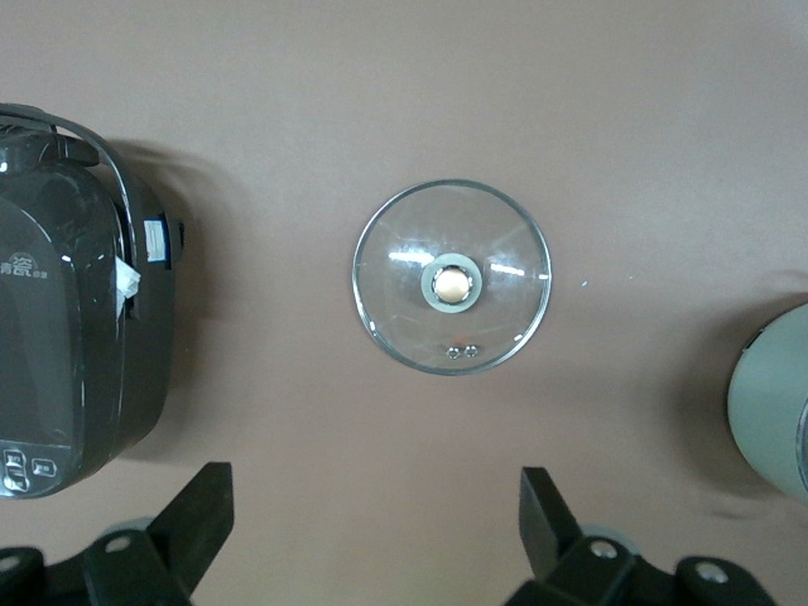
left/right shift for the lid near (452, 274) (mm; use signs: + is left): -60
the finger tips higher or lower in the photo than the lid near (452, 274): lower
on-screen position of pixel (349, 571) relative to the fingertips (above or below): below
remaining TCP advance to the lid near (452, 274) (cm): 40.1
